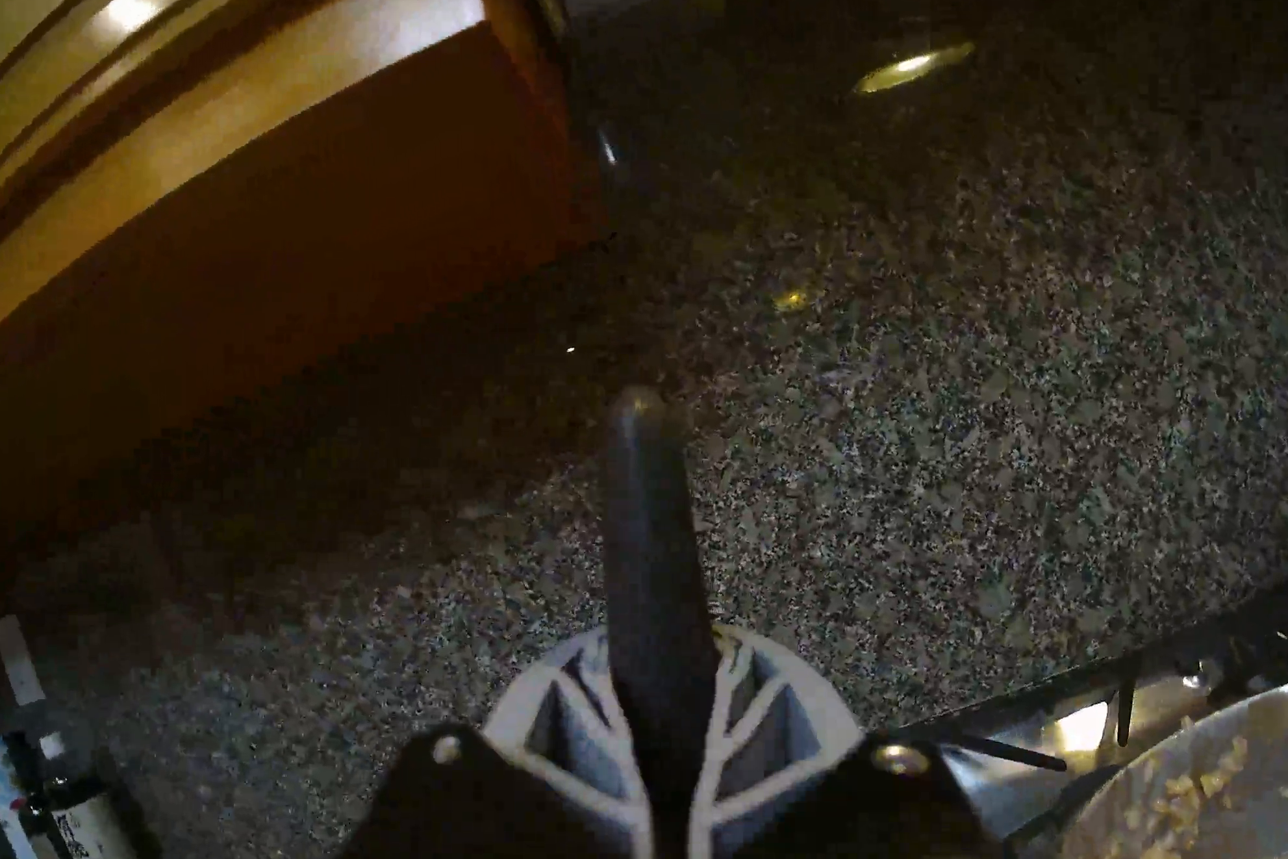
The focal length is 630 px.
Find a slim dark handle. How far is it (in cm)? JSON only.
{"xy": [660, 639], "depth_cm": 10.1}
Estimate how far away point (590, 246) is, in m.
0.51
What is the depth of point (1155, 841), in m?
0.16
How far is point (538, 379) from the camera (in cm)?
52.0
